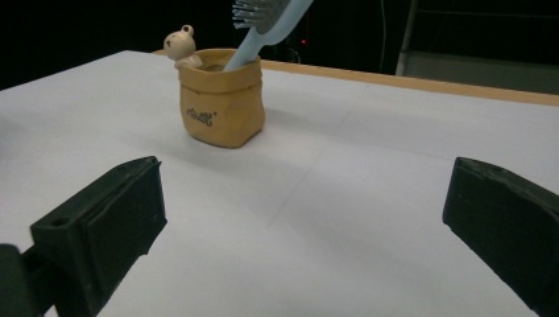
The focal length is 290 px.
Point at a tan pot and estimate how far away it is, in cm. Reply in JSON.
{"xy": [222, 108], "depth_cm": 25.5}
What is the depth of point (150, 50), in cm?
144.8
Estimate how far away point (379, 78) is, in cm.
44.3
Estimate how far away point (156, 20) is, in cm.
142.3
